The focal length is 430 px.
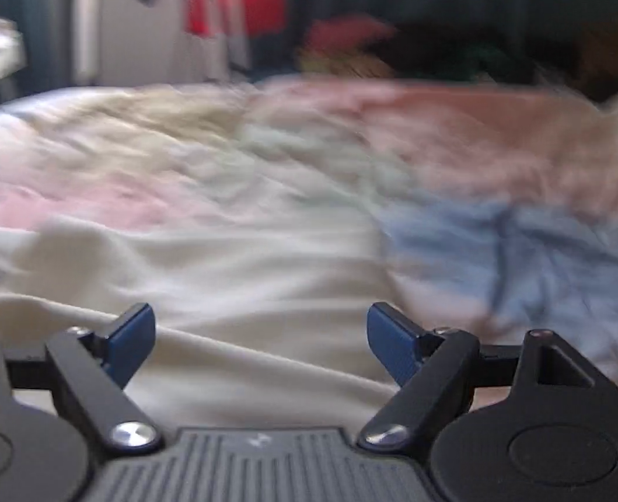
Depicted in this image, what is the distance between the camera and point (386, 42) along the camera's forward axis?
1.25m

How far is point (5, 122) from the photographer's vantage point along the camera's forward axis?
1.853 ft

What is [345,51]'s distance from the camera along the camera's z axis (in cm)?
129.7

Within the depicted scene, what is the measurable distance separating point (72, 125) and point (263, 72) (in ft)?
3.35

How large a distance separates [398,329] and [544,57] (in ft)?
5.78

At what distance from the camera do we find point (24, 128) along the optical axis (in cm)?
53.1

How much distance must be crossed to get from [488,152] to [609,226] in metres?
0.17

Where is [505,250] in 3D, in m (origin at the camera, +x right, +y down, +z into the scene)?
(0.165, 0.002, 0.337)

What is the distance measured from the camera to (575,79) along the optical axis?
1.20 meters

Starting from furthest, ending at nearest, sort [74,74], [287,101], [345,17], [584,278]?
[345,17] > [74,74] > [287,101] > [584,278]

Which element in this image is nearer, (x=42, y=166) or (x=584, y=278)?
(x=584, y=278)

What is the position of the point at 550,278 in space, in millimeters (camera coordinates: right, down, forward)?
(194, 26, 309)

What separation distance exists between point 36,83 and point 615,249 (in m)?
2.23

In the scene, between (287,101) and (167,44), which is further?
(167,44)

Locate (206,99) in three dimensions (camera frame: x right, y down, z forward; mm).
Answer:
(-144, -216, 581)

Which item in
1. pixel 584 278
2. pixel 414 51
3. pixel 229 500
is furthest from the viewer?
pixel 414 51

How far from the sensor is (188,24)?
1.15m

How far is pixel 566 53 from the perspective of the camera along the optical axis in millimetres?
1374

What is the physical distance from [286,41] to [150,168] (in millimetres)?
1254

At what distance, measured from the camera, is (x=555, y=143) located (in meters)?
0.48

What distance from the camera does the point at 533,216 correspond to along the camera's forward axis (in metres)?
0.38

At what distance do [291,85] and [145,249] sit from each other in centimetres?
39.0
